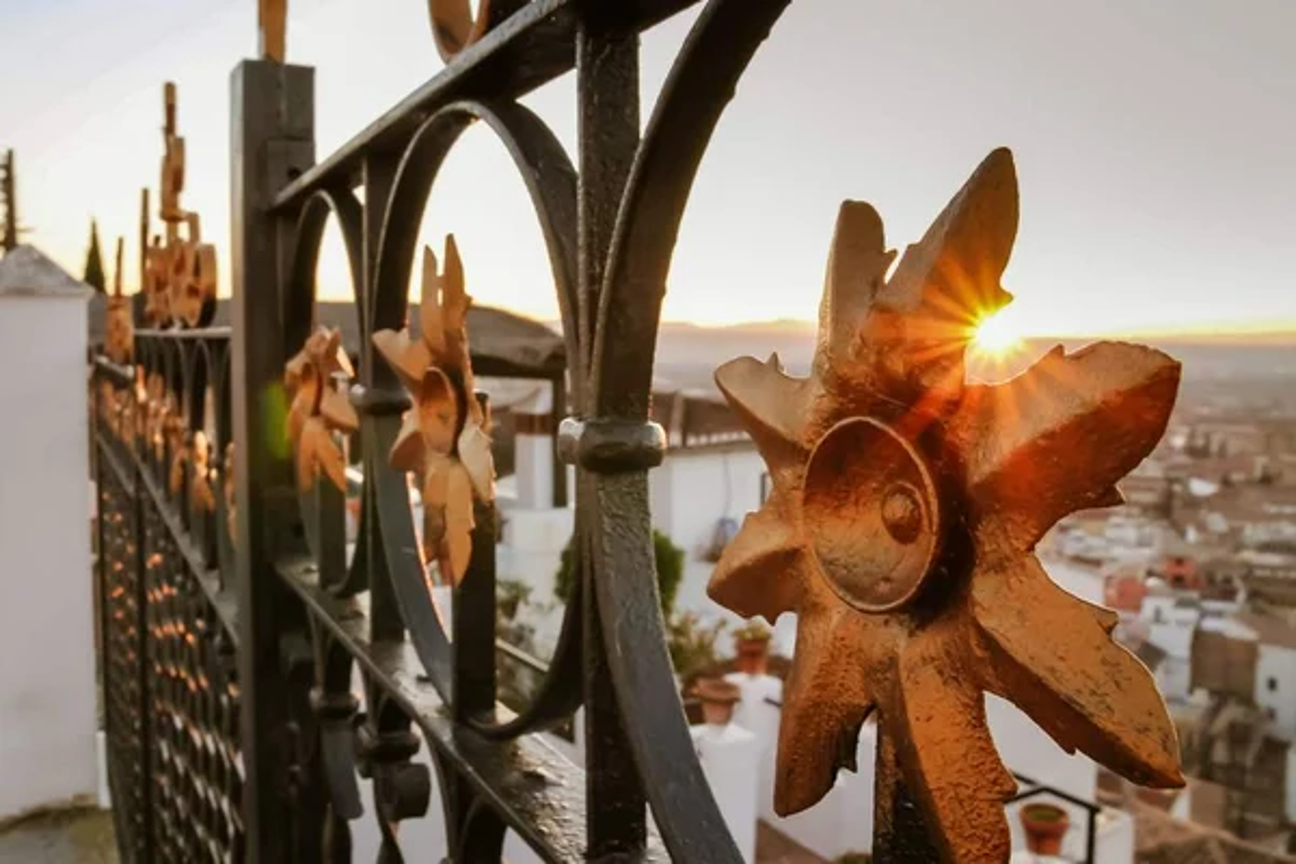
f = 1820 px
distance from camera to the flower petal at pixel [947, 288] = 38.5 cm
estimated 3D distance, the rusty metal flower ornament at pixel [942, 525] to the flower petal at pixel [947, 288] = 5.0 cm
